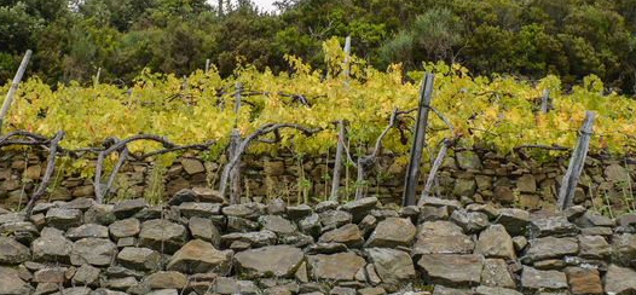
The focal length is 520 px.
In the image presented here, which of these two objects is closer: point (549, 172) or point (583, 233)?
point (583, 233)

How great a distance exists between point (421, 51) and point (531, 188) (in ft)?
18.6

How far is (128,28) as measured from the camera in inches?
604

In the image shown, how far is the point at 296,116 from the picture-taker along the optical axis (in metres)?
4.45

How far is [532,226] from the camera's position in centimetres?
289

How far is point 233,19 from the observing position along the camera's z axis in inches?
461

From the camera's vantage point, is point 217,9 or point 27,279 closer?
point 27,279

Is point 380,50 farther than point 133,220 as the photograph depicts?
Yes

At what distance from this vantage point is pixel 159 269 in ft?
9.16

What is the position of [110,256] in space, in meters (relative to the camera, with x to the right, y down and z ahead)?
(-1.10, 0.58, 2.80)

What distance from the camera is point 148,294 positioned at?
2687 millimetres

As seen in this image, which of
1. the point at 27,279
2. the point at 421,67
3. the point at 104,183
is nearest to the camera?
the point at 27,279

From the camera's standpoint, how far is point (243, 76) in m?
7.36

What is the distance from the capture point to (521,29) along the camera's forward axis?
35.5ft

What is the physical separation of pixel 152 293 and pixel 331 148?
2.67 metres

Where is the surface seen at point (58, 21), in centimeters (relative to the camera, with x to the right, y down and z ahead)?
(-580, -283, 1176)

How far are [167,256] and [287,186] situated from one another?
184 centimetres

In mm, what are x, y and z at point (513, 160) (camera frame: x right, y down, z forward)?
(1952, 127, 5136)

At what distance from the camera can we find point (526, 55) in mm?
10078

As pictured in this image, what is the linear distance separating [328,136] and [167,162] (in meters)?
1.41

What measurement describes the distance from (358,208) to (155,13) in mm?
13950

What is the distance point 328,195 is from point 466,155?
50.3 inches

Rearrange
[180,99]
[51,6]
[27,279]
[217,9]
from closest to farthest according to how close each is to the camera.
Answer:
[27,279] < [180,99] < [51,6] < [217,9]
